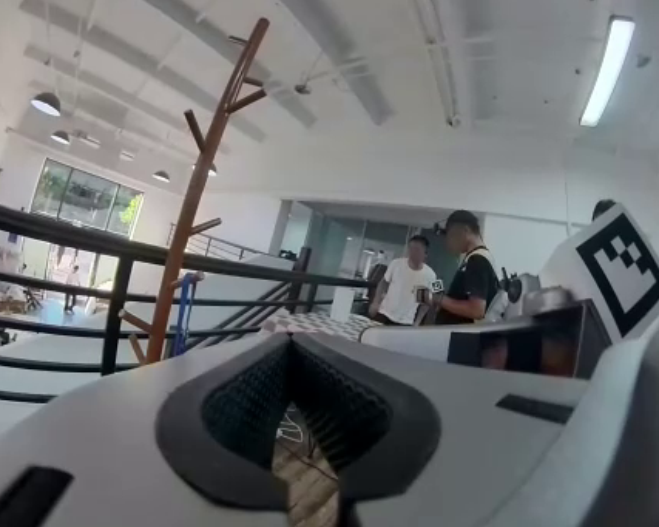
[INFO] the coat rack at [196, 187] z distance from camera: 0.40 meters
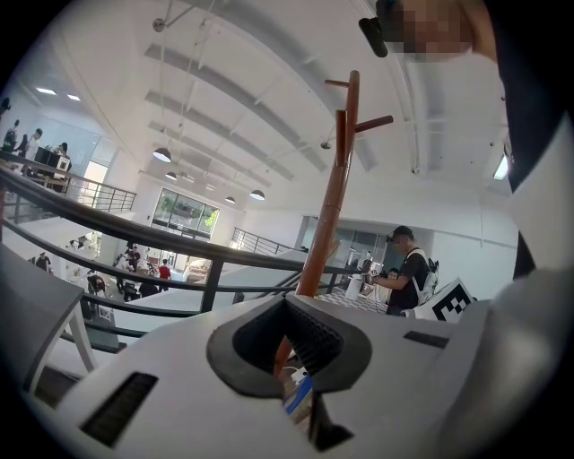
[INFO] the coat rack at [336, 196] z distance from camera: 0.21 meters
